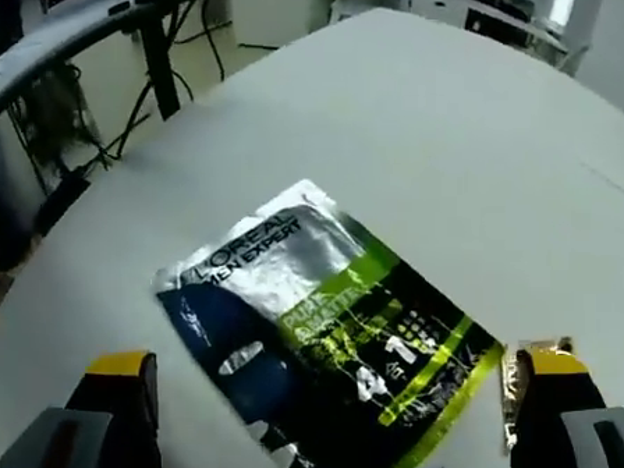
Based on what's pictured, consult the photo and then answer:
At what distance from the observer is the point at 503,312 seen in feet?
0.467

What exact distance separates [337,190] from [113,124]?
1857mm

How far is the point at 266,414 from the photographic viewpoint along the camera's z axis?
114 millimetres

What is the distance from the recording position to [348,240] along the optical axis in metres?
0.170

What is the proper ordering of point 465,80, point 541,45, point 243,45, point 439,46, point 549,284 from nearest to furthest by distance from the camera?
point 549,284 → point 465,80 → point 439,46 → point 541,45 → point 243,45

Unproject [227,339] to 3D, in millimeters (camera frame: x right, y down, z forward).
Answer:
(-42, 52, 135)

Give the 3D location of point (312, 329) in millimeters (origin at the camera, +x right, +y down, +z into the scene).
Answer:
(0, 46, 139)

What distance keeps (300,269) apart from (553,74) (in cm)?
84.3

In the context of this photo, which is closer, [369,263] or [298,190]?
[369,263]

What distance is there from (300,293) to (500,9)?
3.196 metres

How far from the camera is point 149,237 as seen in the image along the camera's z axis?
0.171m

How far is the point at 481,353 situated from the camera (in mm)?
129

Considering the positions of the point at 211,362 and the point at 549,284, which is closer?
the point at 211,362

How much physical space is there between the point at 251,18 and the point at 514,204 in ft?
8.702

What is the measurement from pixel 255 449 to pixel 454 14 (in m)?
2.261

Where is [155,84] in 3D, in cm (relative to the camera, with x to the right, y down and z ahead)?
(-24.2, -22.0, 36.0)

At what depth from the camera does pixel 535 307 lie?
5.61 inches

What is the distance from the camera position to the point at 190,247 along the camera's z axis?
0.549 ft

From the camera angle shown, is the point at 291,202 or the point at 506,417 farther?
the point at 291,202

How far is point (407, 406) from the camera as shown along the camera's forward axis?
11.5cm

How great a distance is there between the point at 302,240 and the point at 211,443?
0.121 metres

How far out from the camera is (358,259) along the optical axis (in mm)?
163

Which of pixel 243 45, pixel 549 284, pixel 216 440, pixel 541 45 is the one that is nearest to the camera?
pixel 216 440
